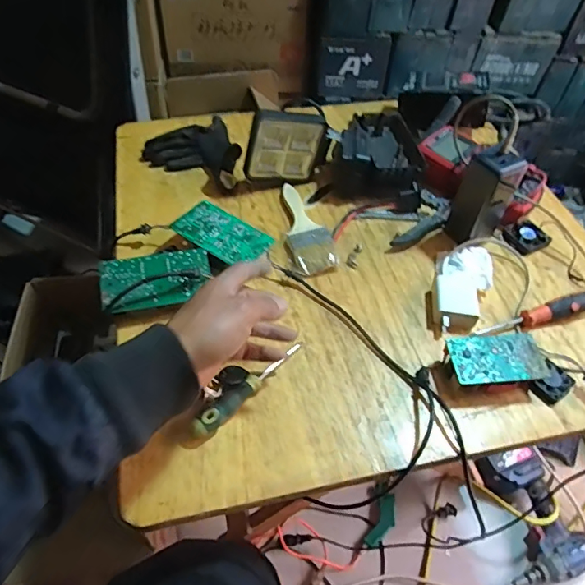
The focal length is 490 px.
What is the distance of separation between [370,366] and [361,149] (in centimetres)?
31.3

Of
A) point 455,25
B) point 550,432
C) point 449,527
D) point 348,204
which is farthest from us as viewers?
point 455,25

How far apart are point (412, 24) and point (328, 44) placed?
20.9 cm

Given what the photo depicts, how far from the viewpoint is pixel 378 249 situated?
0.663 metres

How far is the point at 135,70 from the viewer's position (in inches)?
33.03

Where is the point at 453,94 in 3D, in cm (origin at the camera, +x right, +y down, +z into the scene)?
(25.5, -31.2, 77.0)

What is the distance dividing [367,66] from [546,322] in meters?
0.919

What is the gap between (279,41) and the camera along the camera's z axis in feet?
4.109

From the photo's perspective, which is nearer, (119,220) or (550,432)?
(550,432)

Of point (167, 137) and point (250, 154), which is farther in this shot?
point (167, 137)

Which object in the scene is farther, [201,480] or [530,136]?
[530,136]

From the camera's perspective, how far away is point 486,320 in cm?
59.8

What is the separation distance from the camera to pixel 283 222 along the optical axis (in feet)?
2.265

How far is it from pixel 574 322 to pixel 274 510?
0.568 metres

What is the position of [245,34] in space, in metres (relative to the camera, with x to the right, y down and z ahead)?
(-0.120, -0.654, 1.235)

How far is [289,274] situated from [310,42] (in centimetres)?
88.0

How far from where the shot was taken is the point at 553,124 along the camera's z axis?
141.3 cm

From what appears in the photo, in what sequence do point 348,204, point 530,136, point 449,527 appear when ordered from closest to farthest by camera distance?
point 348,204 → point 449,527 → point 530,136

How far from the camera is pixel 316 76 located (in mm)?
1285

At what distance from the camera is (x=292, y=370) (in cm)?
53.6

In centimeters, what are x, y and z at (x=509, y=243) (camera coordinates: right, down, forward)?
(30.2, -6.8, 67.8)

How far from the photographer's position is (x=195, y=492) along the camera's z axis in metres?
0.448

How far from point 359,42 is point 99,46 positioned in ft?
2.172
